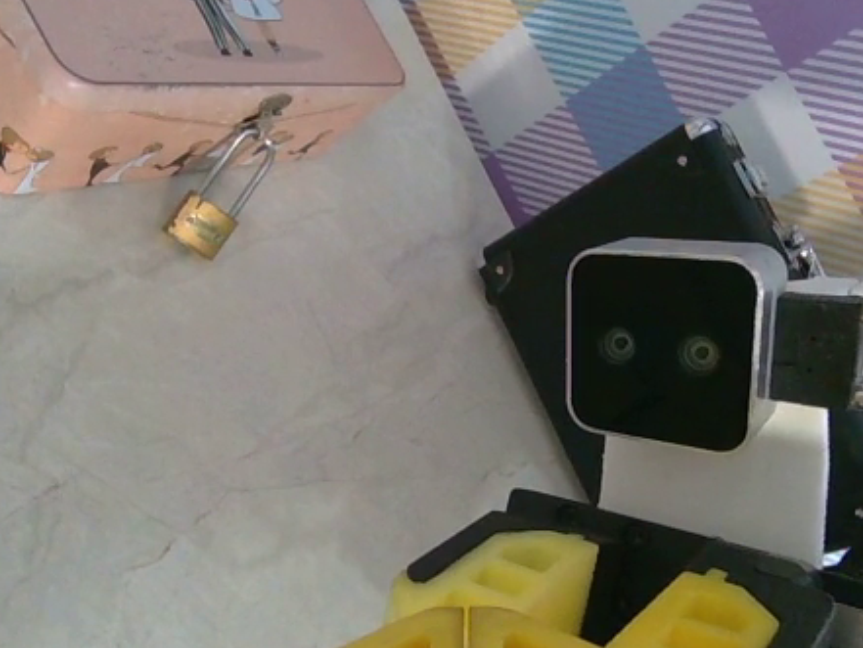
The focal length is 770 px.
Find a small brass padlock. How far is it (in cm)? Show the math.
Position in the image: (200, 222)
Edges: (187, 247), (265, 126)
Span in pixels = sqrt((265 - 187)**2 + (247 - 126)**2) = 144 px
Real span ~ 7.7 cm
Depth = focal length * real span / span in pixels = 770 * 7.7 / 144 = 41.2 cm
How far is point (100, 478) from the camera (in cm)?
32.7
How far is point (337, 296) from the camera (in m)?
0.487
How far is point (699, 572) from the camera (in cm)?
14.5
